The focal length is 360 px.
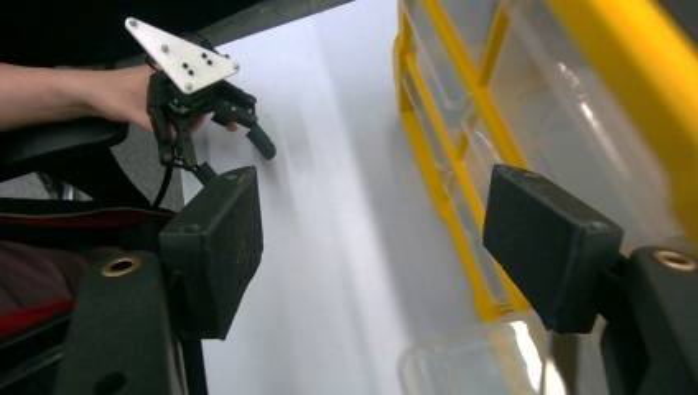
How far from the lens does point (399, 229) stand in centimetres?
40.1

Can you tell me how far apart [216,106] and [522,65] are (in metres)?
0.313

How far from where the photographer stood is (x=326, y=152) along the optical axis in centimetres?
45.2

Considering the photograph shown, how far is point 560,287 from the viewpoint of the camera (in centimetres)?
7.7

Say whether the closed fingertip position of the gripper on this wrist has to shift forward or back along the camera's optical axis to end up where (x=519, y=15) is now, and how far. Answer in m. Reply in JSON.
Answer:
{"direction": "forward", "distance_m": 0.041}

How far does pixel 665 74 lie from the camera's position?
0.092m

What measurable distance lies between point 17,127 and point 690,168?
586mm

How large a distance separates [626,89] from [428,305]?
0.985ft

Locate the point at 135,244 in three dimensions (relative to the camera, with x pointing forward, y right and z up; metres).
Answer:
(0.493, -0.294, -0.064)

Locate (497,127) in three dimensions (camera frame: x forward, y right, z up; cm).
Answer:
(19.9, 8.4, 4.0)

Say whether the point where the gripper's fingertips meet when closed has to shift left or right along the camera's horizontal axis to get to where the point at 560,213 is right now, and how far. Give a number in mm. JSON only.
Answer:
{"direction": "right", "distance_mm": 37}

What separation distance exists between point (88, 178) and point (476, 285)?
535 millimetres

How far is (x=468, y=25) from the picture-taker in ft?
0.697

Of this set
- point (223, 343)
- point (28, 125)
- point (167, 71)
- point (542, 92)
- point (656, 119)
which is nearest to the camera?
point (656, 119)

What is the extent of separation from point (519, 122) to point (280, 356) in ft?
1.049

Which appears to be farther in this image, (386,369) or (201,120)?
(201,120)

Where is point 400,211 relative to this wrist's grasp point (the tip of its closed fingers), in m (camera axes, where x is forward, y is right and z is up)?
(0.296, 0.052, -0.007)

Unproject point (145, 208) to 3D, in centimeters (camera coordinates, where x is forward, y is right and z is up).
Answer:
(57.6, -32.7, -1.6)

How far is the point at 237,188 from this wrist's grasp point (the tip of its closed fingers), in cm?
4.4

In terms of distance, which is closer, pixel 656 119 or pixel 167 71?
pixel 656 119

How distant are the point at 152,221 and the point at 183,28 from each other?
47.70 inches

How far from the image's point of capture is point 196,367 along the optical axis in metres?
0.388

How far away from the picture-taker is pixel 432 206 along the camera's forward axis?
404 mm

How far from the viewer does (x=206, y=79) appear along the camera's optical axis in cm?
31.9

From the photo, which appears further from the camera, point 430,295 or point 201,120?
point 201,120

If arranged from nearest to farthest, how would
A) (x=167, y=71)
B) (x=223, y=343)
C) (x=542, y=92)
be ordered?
(x=542, y=92), (x=167, y=71), (x=223, y=343)

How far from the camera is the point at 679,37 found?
9.5cm
